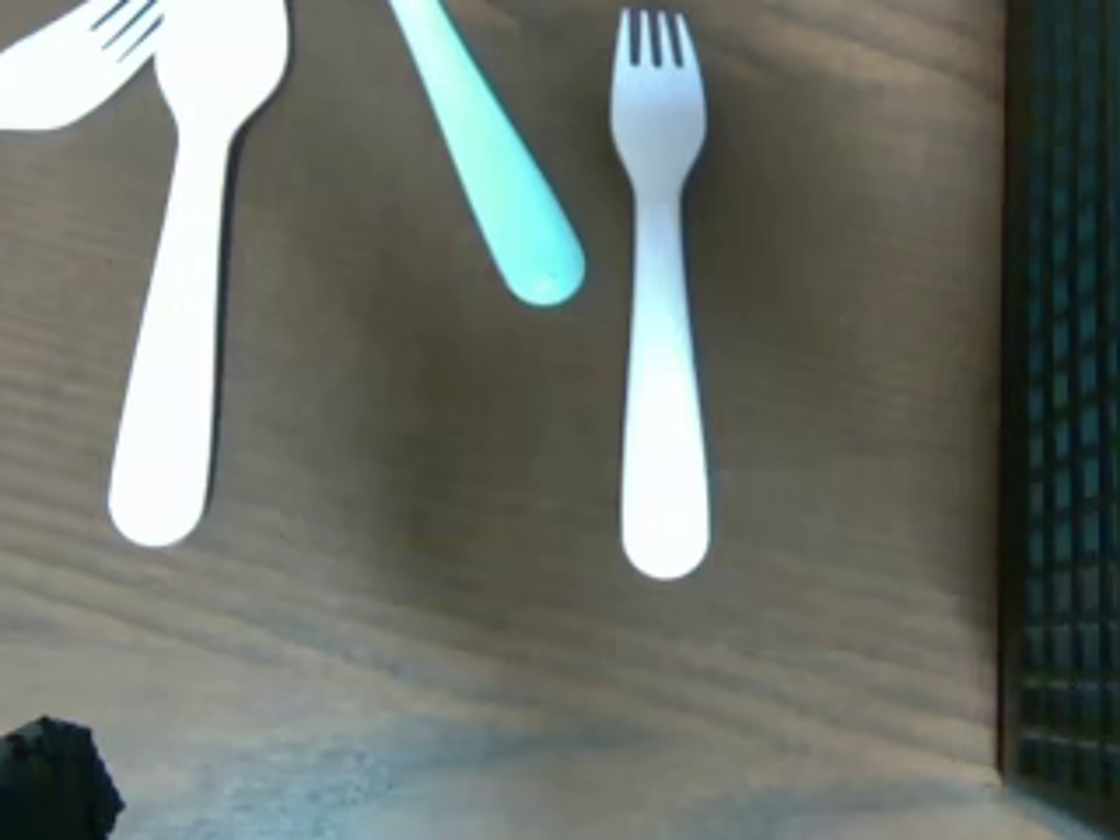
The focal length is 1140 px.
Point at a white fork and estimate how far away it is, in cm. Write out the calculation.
Position in the image: (659, 110)
Endpoints: (658, 15), (663, 578)
Size in pixels = sqrt((663 - 658)^2 + (578 - 15)^2) = 563 px
Physical size: about 15.8 cm
Distance = focal length * physical size / size in pixels = 1140 * 15.8 / 563 = 32.0 cm
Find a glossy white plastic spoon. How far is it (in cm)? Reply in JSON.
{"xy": [222, 47], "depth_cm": 30.3}
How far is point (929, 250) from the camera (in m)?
0.318
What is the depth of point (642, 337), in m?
0.302
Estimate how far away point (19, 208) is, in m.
0.290
